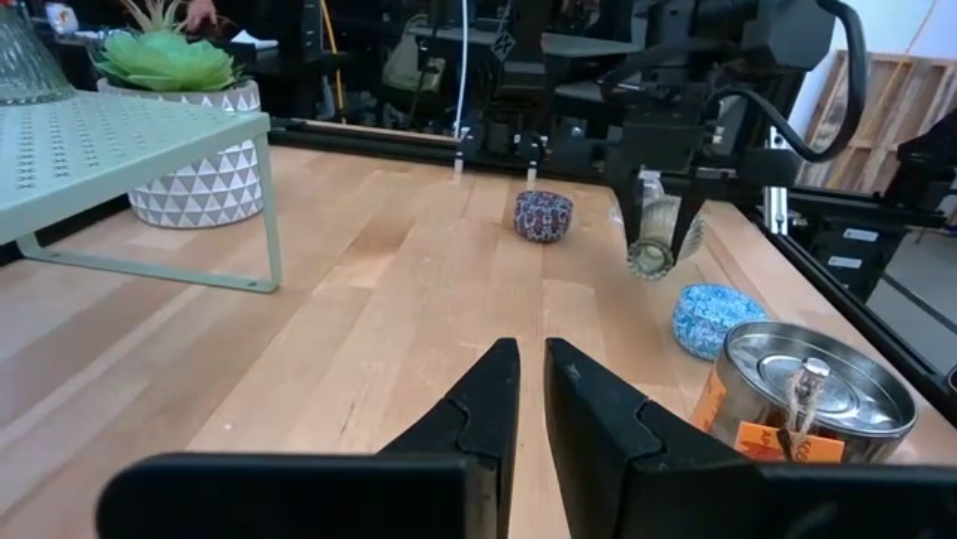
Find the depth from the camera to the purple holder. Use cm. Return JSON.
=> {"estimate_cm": 50.9}
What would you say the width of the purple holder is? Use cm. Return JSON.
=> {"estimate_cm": 6.2}
